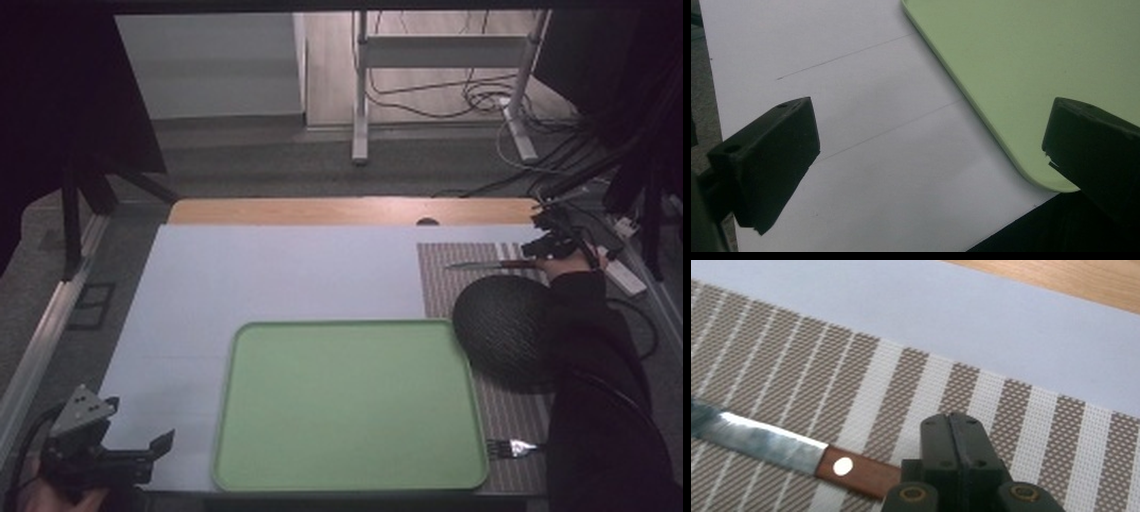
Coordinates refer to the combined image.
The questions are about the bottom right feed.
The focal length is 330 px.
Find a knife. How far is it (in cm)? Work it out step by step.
Position in the image: (749, 438)
Opposite edges: (742, 454), (753, 420)
Span in the image = √((753 − 742)² + (454 − 420)²) = 36 px
Physical span ≈ 1.4 cm
Depth = focal length × physical span ÷ span in the image = 330 × 1.4 ÷ 36 = 12.8 cm
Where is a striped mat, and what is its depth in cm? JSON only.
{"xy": [1021, 414], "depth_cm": 13.3}
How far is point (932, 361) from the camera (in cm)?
14.0
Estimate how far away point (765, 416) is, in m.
0.13
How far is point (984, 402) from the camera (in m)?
0.14
